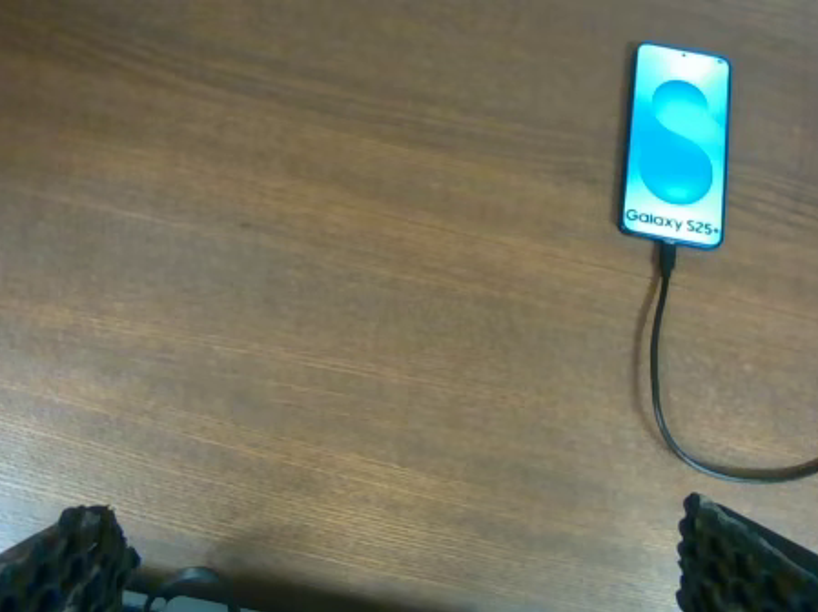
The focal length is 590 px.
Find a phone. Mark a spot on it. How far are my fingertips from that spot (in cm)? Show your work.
Where the fingertips would meet: pixel (403, 538), depth ≈ 9.5 cm
Phone: pixel (682, 90), depth ≈ 44.0 cm
Ahead = object depth − fingertip depth = 44.0 − 9.5 = 34.5 cm
Right of the fingertips ≈ 20.5 cm
Down from the fingertips ≈ -21.3 cm
Distance = √(ahead² + right² + down²) = √(34.5² + 20.5² + (-21.3)²) = 45.4 cm
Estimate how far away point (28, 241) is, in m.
0.379
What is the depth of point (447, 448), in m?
0.377
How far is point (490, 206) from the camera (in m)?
0.414
